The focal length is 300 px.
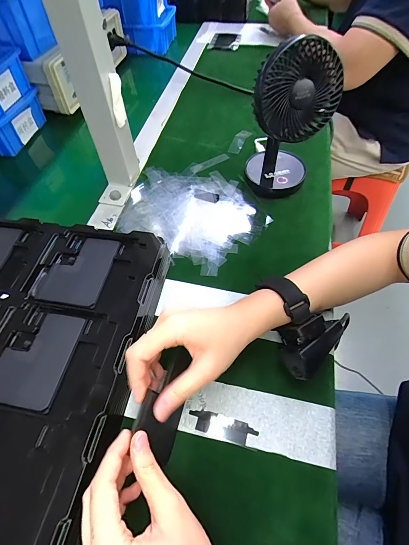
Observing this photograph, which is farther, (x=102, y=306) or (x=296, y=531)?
(x=102, y=306)

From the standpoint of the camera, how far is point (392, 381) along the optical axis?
0.859 metres

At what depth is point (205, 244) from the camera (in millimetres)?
415

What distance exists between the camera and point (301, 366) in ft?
0.929

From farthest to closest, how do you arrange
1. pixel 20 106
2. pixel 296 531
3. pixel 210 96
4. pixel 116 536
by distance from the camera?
1. pixel 210 96
2. pixel 20 106
3. pixel 296 531
4. pixel 116 536

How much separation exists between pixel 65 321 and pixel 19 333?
0.153 feet

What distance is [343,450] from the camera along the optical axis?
0.402 m

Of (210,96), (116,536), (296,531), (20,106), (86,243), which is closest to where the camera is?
(116,536)

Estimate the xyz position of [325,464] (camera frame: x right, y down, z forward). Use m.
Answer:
(0.109, 0.173, 0.272)

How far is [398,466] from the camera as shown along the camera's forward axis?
0.386m

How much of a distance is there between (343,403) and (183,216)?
36.6 cm

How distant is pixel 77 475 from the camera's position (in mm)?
233

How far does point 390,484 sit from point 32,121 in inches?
32.03

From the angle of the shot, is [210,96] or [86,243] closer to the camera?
[86,243]

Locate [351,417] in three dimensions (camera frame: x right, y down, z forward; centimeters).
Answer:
(21.0, 20.6, 43.1)

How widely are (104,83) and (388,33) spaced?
1.115m

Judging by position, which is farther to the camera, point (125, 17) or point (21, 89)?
point (125, 17)

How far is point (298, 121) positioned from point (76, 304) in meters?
0.346

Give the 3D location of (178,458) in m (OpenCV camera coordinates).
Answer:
(-0.023, 0.170, 0.276)

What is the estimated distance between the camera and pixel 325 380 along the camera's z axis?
312 mm

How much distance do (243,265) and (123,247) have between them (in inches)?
5.97

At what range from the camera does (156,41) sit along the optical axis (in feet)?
2.494

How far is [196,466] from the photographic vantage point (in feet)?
0.895
